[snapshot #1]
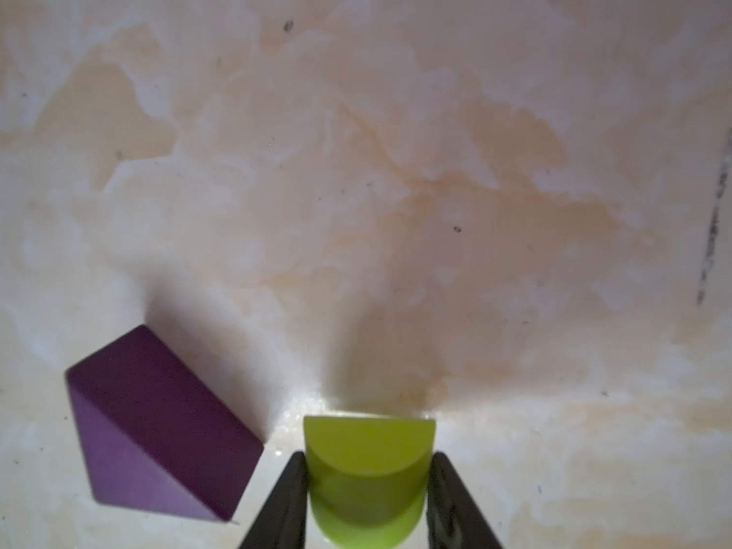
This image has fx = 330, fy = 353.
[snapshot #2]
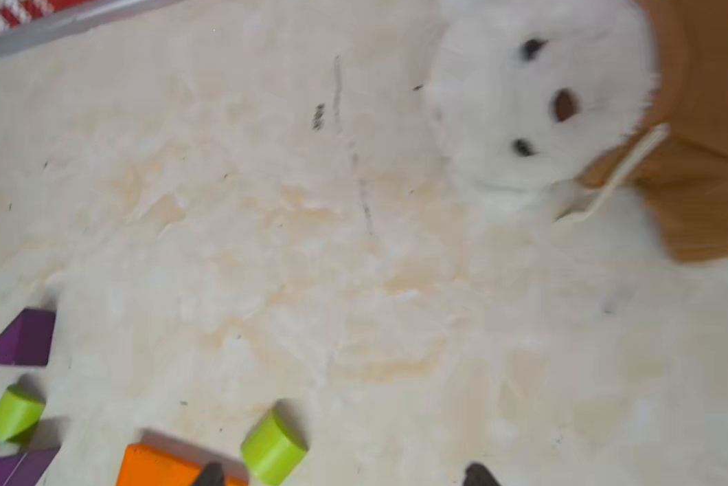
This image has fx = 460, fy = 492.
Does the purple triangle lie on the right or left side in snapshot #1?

left

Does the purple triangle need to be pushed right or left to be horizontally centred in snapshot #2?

right

